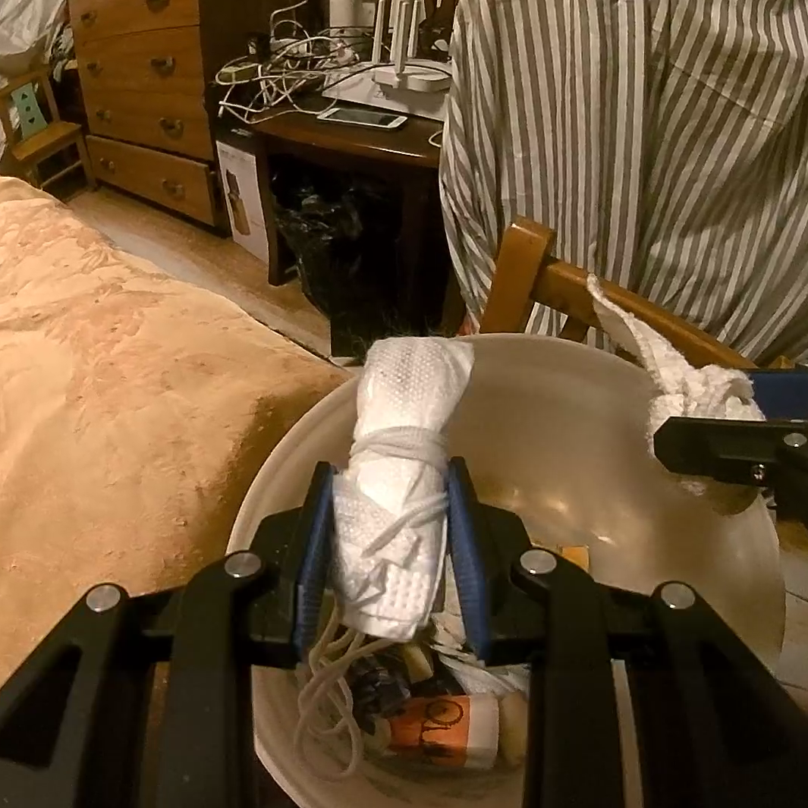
The white face mask at [389, 501] has a width of 2.6 cm.
The actual distance between the white face mask at [389, 501] and the tan bedspread at [82, 413] is close to 21.3 cm.
The white face mask at [389, 501] lies at roughly 10.2 cm from the camera.
Between the striped garment and the tan bedspread, the one that comes first in depth is the tan bedspread.
